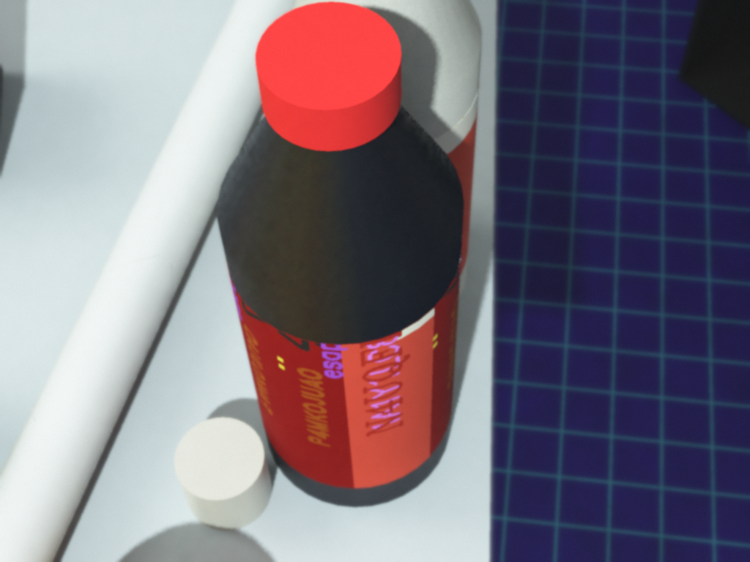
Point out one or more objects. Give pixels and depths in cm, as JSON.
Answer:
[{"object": "cylinder", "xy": [223, 473], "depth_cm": 36.1}]

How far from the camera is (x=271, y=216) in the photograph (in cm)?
27.5

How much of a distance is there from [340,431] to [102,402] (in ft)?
0.282

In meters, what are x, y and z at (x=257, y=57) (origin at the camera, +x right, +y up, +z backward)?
(-0.024, 0.046, -0.254)

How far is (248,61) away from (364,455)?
169 mm

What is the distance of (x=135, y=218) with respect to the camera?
41.2 cm

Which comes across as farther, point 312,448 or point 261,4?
point 261,4

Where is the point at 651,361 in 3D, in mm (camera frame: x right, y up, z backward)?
(327, -96, -1464)

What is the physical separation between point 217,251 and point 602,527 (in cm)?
101.0

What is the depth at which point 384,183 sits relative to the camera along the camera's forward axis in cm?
26.9

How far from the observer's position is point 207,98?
43.8cm

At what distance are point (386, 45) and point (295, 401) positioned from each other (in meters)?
0.111

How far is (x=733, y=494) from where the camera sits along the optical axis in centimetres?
137.2

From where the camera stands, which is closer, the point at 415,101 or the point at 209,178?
the point at 415,101

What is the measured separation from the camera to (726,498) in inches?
53.91

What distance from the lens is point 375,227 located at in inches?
10.72

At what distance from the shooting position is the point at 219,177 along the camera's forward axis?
1.411 feet

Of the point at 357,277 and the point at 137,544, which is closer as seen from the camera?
the point at 357,277
